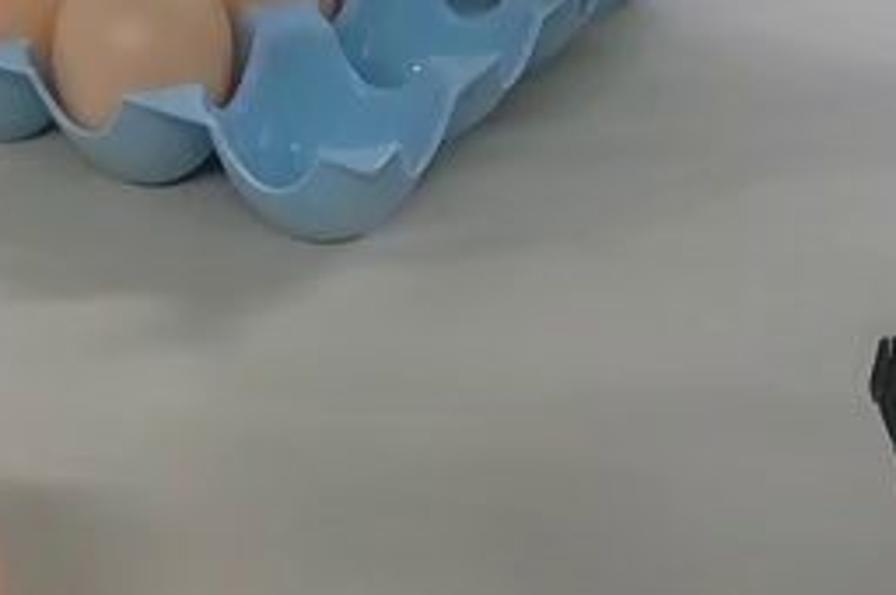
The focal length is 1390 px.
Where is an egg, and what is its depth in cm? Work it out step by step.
Position in the image: (145, 26)
Opposite edges: (57, 47), (227, 7)
Size in pixels = sqrt((227 - 57)**2 + (47 - 7)**2) = 175 px
True size ~ 3.6 cm
Distance = focal length * true size / size in pixels = 1390 * 3.6 / 175 = 28.6 cm
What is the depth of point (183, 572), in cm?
20.1
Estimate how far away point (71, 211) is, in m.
0.296
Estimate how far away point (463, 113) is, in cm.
29.4
